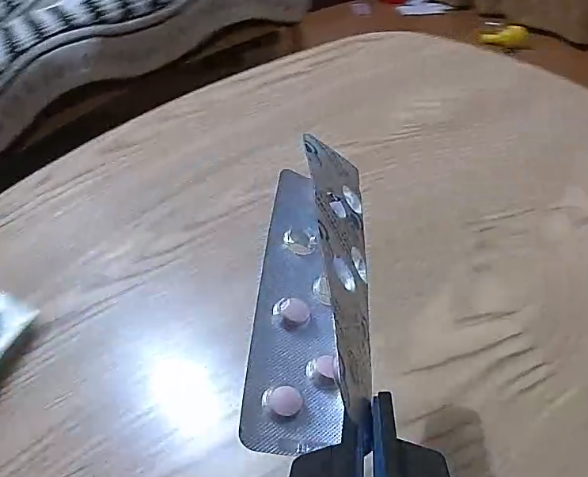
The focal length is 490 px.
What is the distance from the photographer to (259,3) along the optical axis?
1079 mm

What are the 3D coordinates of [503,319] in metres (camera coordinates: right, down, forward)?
(0.116, 0.044, 0.249)

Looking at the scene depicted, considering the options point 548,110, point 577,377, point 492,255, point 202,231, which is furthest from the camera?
point 548,110

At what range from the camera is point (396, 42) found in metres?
0.56

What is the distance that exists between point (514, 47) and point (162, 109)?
5.291ft

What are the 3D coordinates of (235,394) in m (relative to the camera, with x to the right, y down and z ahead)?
(-0.031, 0.078, 0.238)

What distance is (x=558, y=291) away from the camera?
10.15 inches

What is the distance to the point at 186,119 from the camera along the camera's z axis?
1.523 feet

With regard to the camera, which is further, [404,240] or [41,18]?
[41,18]

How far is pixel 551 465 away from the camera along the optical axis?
18.3 cm

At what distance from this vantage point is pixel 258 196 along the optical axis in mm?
356

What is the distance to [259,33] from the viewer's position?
1.13 metres

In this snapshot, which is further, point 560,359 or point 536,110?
point 536,110

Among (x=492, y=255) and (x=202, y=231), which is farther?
(x=202, y=231)

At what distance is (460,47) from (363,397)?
53.6cm

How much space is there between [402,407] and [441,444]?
0.087ft

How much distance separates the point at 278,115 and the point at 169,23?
2.236 ft

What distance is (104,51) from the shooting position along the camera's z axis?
0.90m

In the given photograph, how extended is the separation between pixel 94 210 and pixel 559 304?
0.35 metres

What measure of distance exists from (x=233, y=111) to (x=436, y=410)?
0.35m

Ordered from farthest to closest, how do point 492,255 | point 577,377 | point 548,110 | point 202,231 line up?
point 548,110 → point 202,231 → point 492,255 → point 577,377

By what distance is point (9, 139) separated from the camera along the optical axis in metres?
0.85

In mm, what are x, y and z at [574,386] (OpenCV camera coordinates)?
(143, 74, 211)
